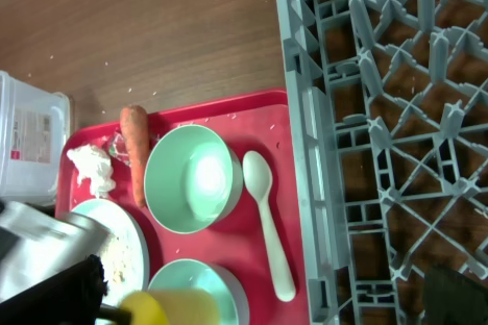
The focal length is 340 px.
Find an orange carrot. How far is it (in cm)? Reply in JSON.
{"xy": [133, 114], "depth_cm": 42.2}
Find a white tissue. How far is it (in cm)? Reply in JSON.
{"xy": [90, 158], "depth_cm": 45.1}
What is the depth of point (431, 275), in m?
0.09
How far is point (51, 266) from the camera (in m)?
0.21
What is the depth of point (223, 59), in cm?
43.2
